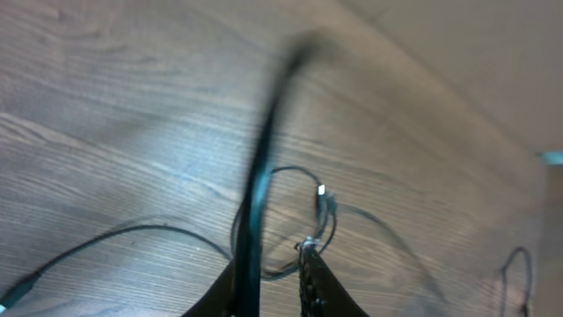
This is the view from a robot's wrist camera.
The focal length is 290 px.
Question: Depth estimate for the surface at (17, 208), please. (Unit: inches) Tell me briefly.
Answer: Seen from the camera, the surface at (17, 208) lies at a depth of 11.1 in.

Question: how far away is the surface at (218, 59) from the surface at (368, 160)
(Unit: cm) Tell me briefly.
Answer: Measured point to point, the surface at (368, 160) and the surface at (218, 59) are 29.9 cm apart.

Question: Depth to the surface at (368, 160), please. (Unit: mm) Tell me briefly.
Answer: The distance from the camera to the surface at (368, 160) is 505 mm.

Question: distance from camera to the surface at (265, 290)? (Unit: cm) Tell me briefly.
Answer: From the lens, the surface at (265, 290) is about 40.2 cm away.

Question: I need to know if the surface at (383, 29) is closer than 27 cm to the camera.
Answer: No

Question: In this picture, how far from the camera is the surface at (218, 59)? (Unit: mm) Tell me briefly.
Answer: The estimated depth of the surface at (218, 59) from the camera is 387 mm.

